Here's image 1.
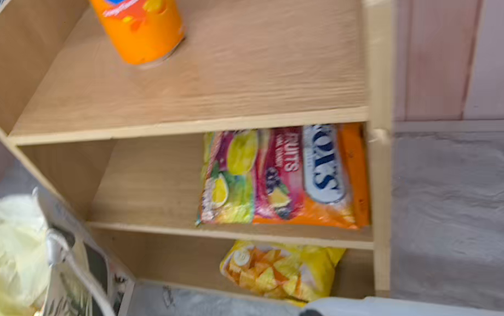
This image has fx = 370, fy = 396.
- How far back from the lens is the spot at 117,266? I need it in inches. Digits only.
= 20.2
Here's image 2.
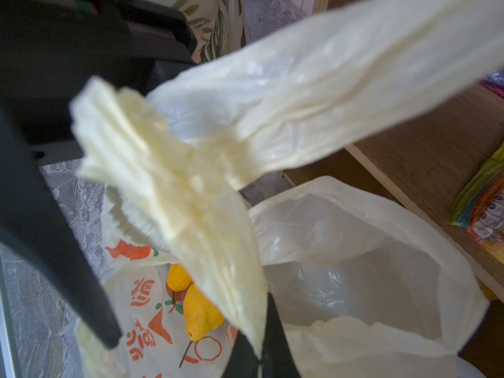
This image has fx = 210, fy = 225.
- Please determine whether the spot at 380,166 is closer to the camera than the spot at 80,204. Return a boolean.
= true
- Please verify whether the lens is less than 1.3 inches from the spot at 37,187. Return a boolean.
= false
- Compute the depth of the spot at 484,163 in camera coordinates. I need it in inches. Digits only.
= 6.6
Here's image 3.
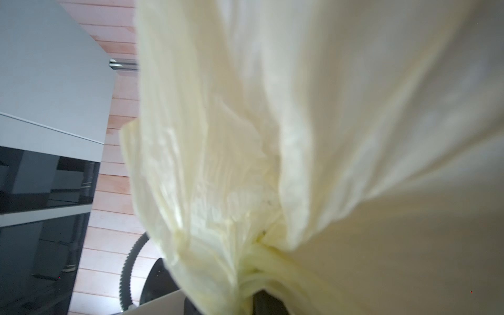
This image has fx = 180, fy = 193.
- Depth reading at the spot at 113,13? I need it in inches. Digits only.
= 22.2
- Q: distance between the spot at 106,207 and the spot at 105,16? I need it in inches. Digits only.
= 25.9
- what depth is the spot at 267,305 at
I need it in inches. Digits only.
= 2.3
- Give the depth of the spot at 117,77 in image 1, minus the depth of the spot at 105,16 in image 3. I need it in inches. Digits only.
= -10.3
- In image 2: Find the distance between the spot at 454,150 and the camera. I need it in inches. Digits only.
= 6.9
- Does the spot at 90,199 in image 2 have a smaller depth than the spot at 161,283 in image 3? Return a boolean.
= false
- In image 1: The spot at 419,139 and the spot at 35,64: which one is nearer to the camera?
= spot at 35,64
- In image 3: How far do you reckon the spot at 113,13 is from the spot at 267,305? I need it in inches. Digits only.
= 31.8
